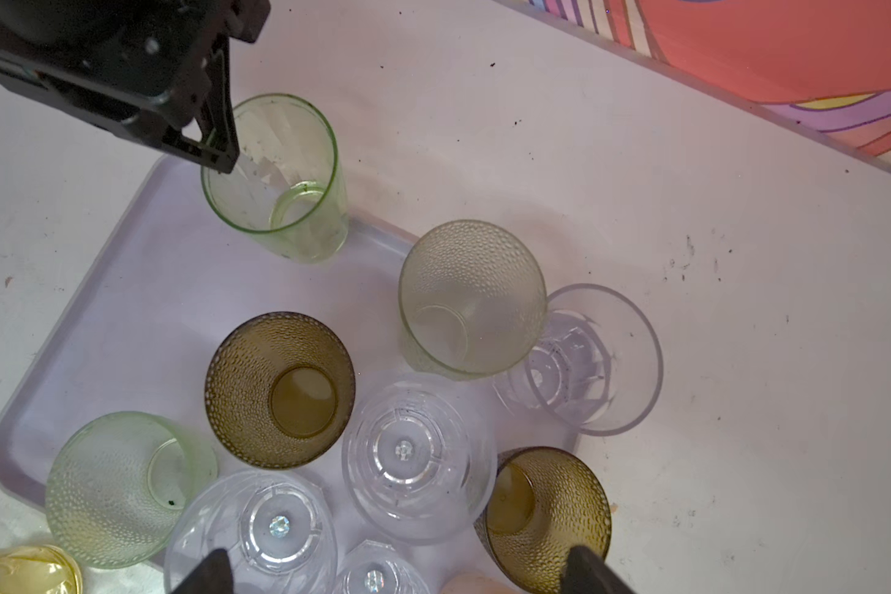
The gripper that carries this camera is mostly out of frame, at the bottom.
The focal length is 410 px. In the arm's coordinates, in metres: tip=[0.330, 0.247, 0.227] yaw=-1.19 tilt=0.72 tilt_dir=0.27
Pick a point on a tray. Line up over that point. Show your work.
Tray: at (177, 279)
Spot straight below the gripper: (370, 489)
Gap right in the picture ≈ -0.152 m
Gap up in the picture ≈ 0.144 m
Picture right, in the arm's axes = (cos(yaw), sin(yaw)) = (cos(-1.19), sin(-1.19)) = (0.372, -0.928)
Picture up, in the arm's axes = (-sin(yaw), cos(yaw)) = (0.928, 0.372)
Move = gap right * picture right + gap up * picture up = -0.152 * (0.372, -0.928) + 0.144 * (0.928, 0.372) = (0.077, 0.195) m
New position = tip + move = (0.330, 0.247) + (0.077, 0.195) = (0.407, 0.442) m
Length of the move = sqrt(0.077^2 + 0.195^2) = 0.210 m
Lined up to begin with (within 0.02 m)? 0.210 >= 0.02, so no
